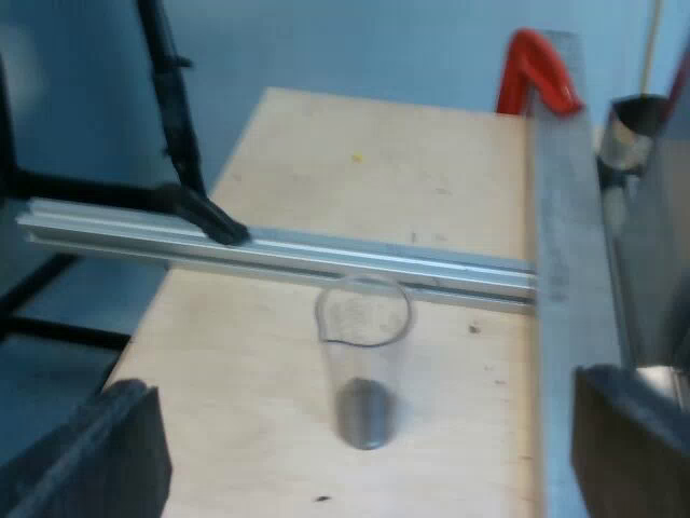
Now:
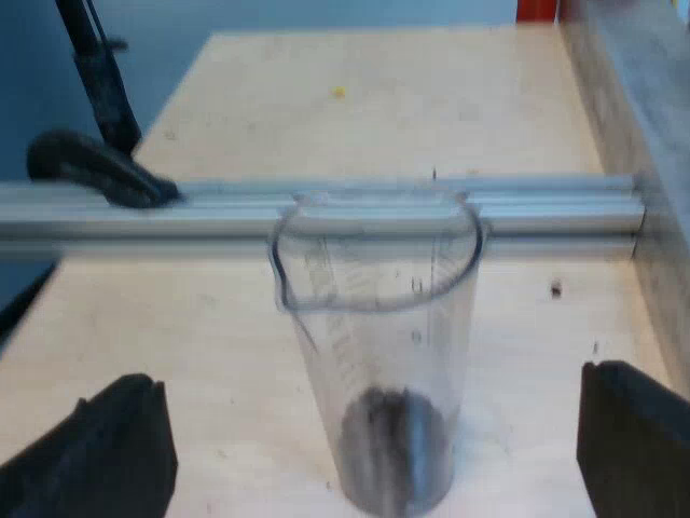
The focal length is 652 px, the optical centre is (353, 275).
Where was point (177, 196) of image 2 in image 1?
[248, 237]
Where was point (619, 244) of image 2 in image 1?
[517, 304]
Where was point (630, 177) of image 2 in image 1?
[529, 264]
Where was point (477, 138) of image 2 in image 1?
[447, 210]
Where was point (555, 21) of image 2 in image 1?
[523, 113]
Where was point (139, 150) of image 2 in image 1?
[215, 187]
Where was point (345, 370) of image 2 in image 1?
[346, 375]
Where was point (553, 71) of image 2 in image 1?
[511, 160]
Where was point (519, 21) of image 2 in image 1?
[496, 111]
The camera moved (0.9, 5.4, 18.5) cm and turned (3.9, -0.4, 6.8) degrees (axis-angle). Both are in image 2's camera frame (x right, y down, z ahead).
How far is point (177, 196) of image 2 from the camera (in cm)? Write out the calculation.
In image 1: (248, 237)
Lens distortion: small
With the camera's turn undone = (248, 237) rotated by (-3.9, 0.4, -6.8) degrees = (252, 294)
Shift in y = 294 − 196 = 98 px
Pixels from centre = 294 − 275 = 19 px
Depth = (focal length × move down − pixels from centre × move ahead) ÷ shift = (652 × 5.4 − 19 × 18.5) ÷ 98 = (3520.8 − 351.5) ÷ 98 = 3169.3 ÷ 98 = 32.3 cm
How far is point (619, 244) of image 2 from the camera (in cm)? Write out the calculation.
In image 1: (517, 304)
Lens distortion: small
With the camera's turn undone = (517, 304) rotated by (-3.9, 0.4, -6.8) degrees = (528, 329)
Shift in x = 528 − 619 = -91 px
Pixels from centre = 528 − 353 = 175 px
Depth = (focal length × move right − pixels from centre × move ahead) ÷ shift = (652 × 0.9 − 175 × 18.5) ÷ (-91) = (586.8 − 3237.5) ÷ (-91) = -2650.7 ÷ (-91) = 29.1 cm
